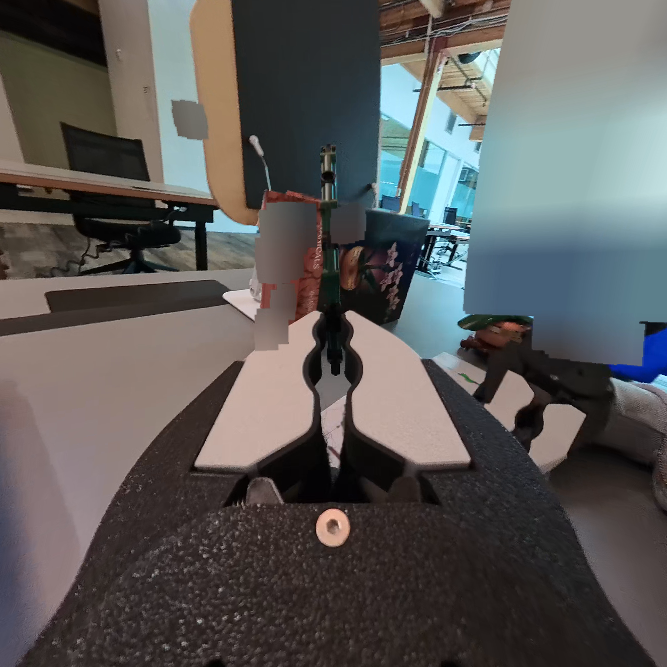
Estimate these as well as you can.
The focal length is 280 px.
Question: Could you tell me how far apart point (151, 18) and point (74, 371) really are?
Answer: approx 494.0 cm

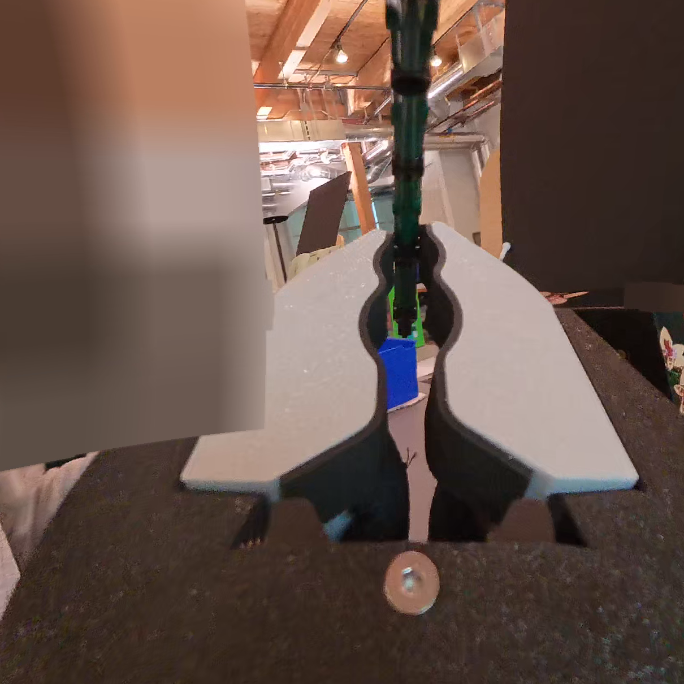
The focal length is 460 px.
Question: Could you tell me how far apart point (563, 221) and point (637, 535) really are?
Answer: approx 46.7 cm

